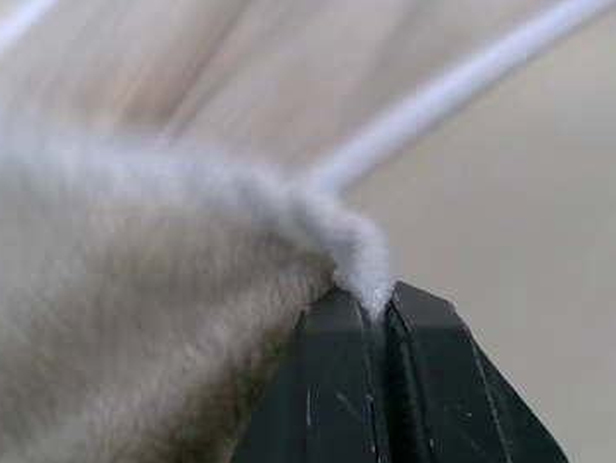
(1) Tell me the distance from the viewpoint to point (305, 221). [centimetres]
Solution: about 9.4 centimetres
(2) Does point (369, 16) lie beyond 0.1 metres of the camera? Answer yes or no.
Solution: yes
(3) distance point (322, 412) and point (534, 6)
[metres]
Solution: about 0.178 metres
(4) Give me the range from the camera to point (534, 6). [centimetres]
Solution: about 20.7 centimetres
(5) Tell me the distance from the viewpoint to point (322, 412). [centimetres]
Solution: about 6.7 centimetres
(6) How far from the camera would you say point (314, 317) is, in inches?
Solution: about 3.2 inches
